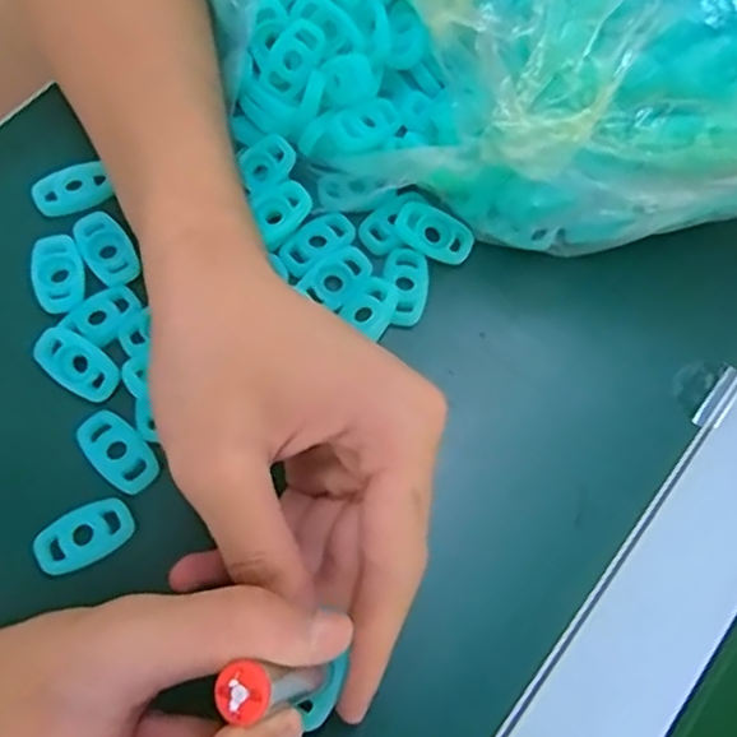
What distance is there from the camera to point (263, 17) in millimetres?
308

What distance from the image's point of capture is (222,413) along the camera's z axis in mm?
209

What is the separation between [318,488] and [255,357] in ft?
0.174

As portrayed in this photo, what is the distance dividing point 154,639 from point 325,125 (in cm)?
20.4

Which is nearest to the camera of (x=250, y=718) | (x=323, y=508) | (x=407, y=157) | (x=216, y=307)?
(x=250, y=718)

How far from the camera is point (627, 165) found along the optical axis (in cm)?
26.3

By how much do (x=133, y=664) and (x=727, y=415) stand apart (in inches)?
8.98

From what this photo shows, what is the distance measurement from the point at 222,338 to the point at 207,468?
1.43 inches

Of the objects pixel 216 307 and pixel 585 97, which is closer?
pixel 216 307

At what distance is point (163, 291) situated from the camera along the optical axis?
22.5 cm

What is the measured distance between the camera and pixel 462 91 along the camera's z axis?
1.045ft

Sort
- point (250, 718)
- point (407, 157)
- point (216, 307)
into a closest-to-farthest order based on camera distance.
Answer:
point (250, 718) < point (216, 307) < point (407, 157)

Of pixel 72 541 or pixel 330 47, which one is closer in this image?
pixel 72 541

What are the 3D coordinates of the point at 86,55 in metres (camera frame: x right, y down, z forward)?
(-0.104, -0.116, 0.287)

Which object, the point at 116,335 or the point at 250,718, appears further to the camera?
the point at 116,335

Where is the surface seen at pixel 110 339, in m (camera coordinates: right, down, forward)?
(-0.096, -0.011, 0.288)

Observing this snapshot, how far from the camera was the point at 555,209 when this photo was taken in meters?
0.288

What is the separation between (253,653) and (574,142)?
0.187 m

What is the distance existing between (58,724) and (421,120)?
0.812 ft

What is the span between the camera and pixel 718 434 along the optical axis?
0.968 ft

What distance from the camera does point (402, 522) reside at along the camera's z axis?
20.9 centimetres

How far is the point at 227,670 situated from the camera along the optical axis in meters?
0.184

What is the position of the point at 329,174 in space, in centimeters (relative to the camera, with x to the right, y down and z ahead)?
(-1.6, -7.8, 31.3)
